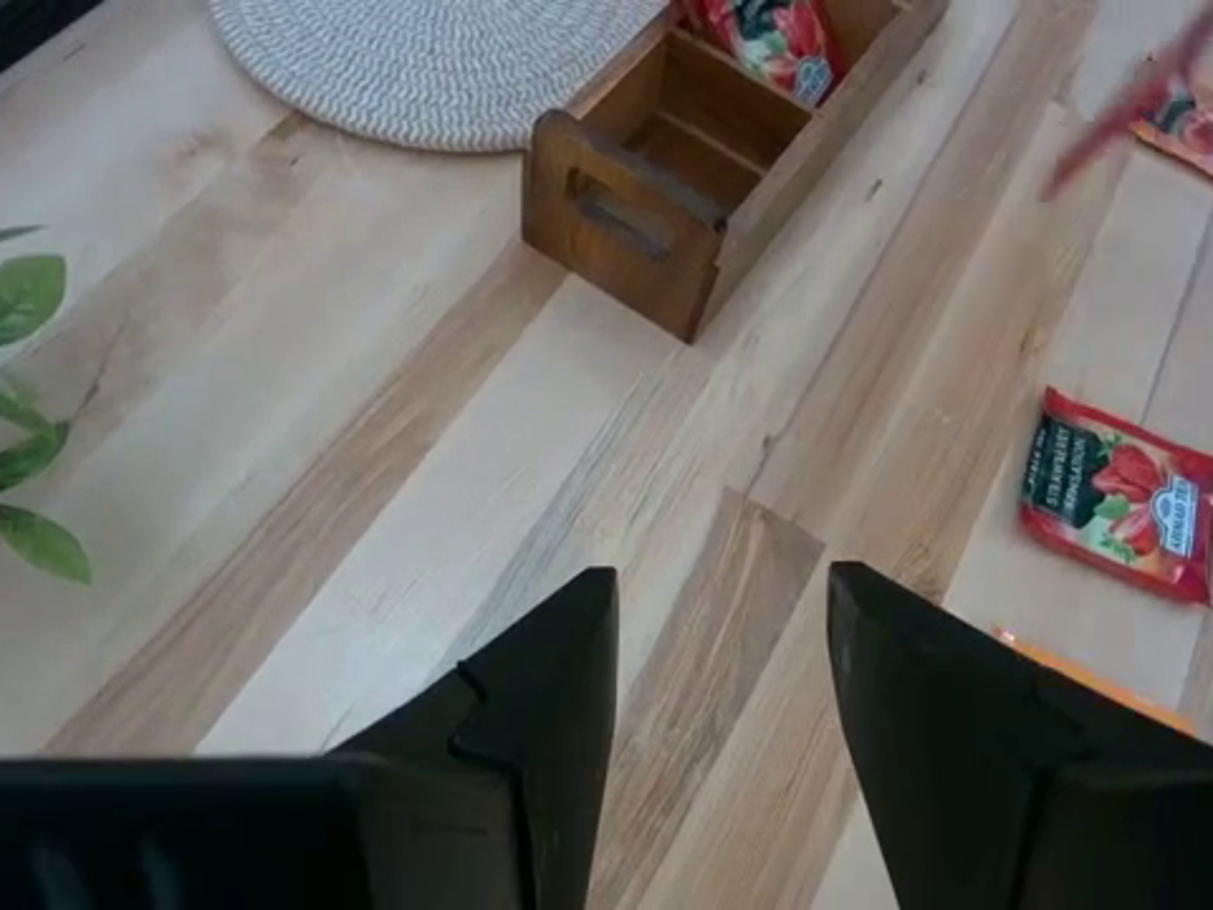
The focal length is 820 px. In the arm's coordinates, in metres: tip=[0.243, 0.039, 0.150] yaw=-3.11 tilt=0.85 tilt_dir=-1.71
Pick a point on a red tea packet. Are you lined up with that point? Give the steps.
Red tea packet: at (1118, 489)
Where the gripper would land if it went straight down: (596, 765)
Gap right in the image ≈ 0.190 m
Gap up in the image ≈ 0.098 m
Image right, in the arm's axes = (cos(yaw), sin(yaw)) = (cos(-3.11), sin(-3.11)) = (-1.000, -0.032)
Image up, in the arm's axes = (-sin(yaw), cos(yaw)) = (0.032, -1.000)
Move = gap right × image right + gap up × image up = 0.190 × (-1.000, -0.032) + 0.098 × (0.032, -1.000) = (-0.187, -0.104) m
Target = tip + move = (0.243, 0.039) + (-0.187, -0.104) = (0.056, -0.065) m
Distance to move = √((-0.187)² + (-0.104)²) = 0.214 m
Lined up (within 0.02 m)? 0.214 ≥ 0.02, so no
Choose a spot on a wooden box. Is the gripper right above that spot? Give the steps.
Wooden box: at (635, 188)
Where the gripper would land if it went straight down: (596, 765)
Gap right in the image ≈ -0.001 m
Gap up in the image ≈ 0.162 m
Image right, in the arm's axes = (cos(yaw), sin(yaw)) = (cos(-3.11), sin(-3.11)) = (-1.000, -0.032)
Image up, in the arm's axes = (-sin(yaw), cos(yaw)) = (0.032, -1.000)
Move = gap right × image right + gap up × image up = -0.001 × (-1.000, -0.032) + 0.162 × (0.032, -1.000) = (0.006, -0.162) m
Target = tip + move = (0.243, 0.039) + (0.006, -0.162) = (0.249, -0.123) m
Distance to move = √(0.006² + (-0.162)²) = 0.162 m
Lined up (within 0.02 m)? 0.162 ≥ 0.02, so no
